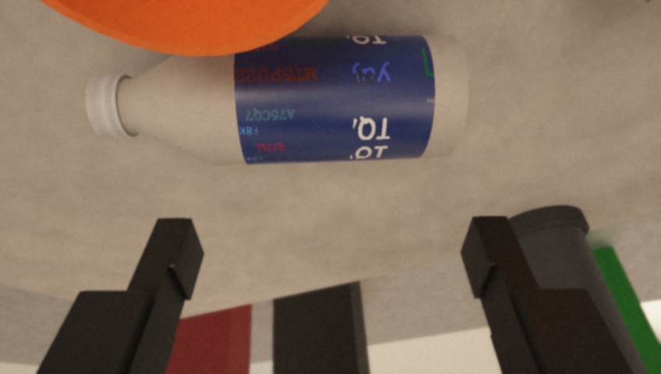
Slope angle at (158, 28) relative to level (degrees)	90
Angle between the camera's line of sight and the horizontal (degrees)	32
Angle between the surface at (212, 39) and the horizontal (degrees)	90
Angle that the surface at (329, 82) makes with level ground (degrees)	60
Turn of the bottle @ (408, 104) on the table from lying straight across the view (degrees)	2
